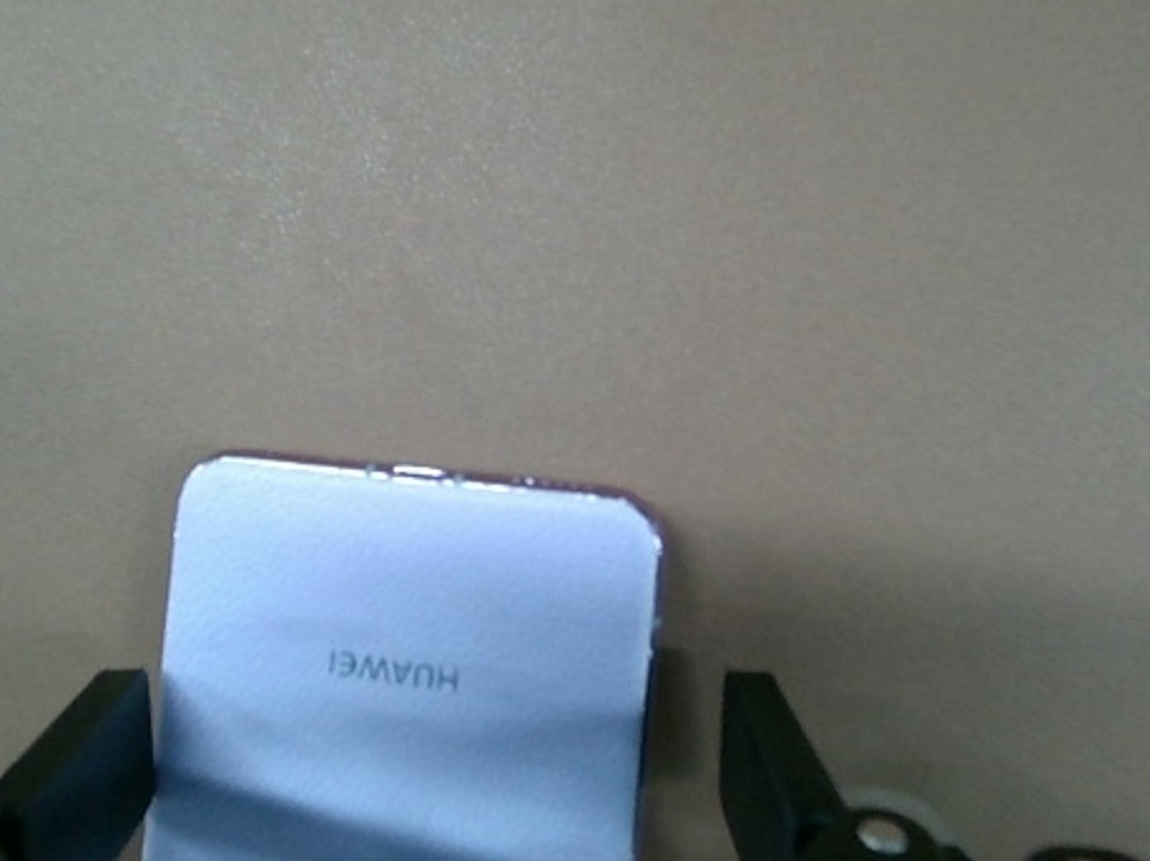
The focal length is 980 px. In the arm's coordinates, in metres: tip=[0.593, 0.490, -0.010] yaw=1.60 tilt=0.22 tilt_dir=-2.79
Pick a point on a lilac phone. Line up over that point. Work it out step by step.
Lilac phone: pixel (403, 704)
Going straight down, the gripper lands at: (447, 696)
Offset right in the image ~ -0.004 m
Offset up in the image ~ 0.004 m
Image right, in the arm's axes = (cos(yaw), sin(yaw)) = (cos(1.60), sin(1.60)) = (-0.029, 1.000)
Image up, in the arm's axes = (-sin(yaw), cos(yaw)) = (-1.000, -0.029)
Move = offset right * image right + offset up * image up = -0.004 * (-0.029, 1.000) + 0.004 * (-1.000, -0.029) = (-0.004, -0.004) m
Target = tip + move = (0.593, 0.490) + (-0.004, -0.004) = (0.589, 0.486) m
Length of the move = sqrt((-0.004)**2 + (-0.004)**2) = 0.006 m
Lined up to begin with (within 0.02 m)? 0.006 < 0.02, so yes
